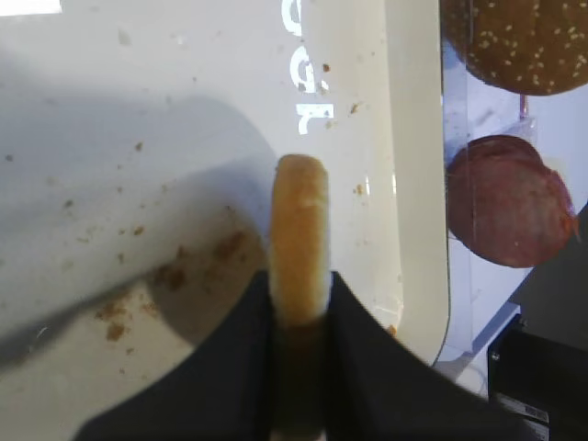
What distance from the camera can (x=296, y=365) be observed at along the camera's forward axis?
96mm

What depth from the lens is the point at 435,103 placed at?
0.721ft

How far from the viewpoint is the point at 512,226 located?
0.23m

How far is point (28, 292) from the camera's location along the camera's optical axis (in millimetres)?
119

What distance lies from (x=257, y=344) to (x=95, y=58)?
0.297 feet

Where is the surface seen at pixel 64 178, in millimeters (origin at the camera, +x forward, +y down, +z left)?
(121, -6, 62)

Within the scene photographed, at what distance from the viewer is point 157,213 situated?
142 millimetres

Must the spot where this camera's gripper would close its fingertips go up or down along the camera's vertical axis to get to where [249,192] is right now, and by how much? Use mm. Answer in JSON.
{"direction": "up", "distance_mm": 31}

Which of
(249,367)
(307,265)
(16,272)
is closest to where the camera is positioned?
(249,367)

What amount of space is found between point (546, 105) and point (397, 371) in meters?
0.41

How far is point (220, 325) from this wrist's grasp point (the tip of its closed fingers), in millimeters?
36

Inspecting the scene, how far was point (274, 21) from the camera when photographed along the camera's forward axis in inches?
6.59

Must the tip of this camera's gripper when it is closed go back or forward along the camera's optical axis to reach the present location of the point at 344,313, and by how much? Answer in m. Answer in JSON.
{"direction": "back", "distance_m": 0.029}

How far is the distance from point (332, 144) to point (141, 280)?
100mm

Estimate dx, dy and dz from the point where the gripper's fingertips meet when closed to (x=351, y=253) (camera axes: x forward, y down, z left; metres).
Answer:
(0.099, -0.002, -0.027)

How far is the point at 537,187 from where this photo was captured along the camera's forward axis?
0.728 ft

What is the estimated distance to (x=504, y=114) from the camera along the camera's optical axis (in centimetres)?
34.9

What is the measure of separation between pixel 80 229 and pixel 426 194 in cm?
17.0

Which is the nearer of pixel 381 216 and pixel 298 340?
pixel 298 340

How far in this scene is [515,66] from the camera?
0.21m

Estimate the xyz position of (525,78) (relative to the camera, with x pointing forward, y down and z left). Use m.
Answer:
(0.216, -0.058, -0.110)

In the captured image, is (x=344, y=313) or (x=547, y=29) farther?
(x=547, y=29)

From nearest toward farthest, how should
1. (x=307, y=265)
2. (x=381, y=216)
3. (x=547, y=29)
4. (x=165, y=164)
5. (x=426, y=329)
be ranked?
(x=307, y=265)
(x=165, y=164)
(x=547, y=29)
(x=381, y=216)
(x=426, y=329)

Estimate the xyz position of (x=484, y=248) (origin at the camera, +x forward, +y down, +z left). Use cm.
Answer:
(24.9, 2.7, -10.4)

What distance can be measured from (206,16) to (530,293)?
500 mm

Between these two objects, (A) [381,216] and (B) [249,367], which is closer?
(B) [249,367]

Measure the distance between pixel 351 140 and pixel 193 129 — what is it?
0.282 ft
